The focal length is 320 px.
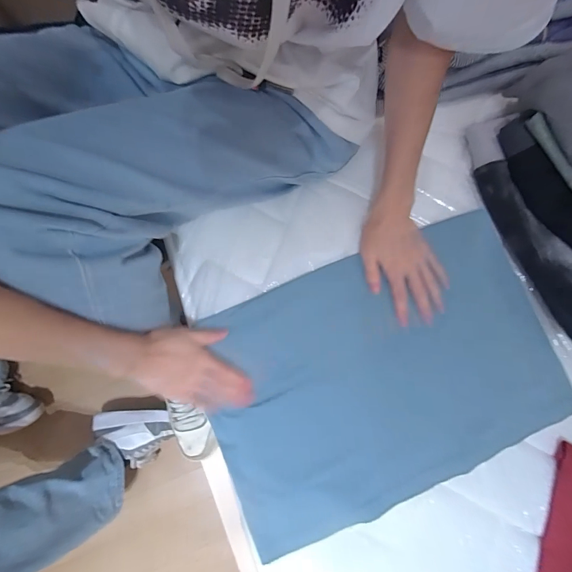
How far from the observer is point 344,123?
429 mm

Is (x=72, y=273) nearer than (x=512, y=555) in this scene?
Yes

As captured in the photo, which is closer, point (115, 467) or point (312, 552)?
point (312, 552)

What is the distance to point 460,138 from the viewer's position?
49.6 centimetres

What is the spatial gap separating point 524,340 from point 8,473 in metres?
1.201

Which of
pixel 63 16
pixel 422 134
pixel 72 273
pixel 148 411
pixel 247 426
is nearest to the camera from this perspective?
pixel 72 273

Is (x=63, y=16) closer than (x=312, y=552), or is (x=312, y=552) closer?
(x=312, y=552)

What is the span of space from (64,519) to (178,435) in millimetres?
306

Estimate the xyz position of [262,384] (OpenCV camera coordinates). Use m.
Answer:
(-0.033, 0.139, 0.463)

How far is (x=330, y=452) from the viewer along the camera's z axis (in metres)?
0.431

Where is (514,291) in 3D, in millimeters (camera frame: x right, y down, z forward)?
(323, 8, 460)

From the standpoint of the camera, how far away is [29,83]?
12.55 inches

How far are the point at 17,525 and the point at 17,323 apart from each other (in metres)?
0.553

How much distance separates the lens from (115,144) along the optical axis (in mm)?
302

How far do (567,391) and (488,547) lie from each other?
227 mm

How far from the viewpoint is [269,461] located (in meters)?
0.439

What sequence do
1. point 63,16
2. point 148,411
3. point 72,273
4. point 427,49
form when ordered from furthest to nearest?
point 148,411
point 63,16
point 427,49
point 72,273

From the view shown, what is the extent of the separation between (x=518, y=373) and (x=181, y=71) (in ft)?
1.824

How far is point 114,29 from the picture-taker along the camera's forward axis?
0.340 meters

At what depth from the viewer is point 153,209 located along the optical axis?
319 millimetres

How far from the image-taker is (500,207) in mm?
462

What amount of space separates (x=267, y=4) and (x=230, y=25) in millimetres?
38

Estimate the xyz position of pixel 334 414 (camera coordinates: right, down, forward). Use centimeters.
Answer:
(6.6, 17.4, 44.1)
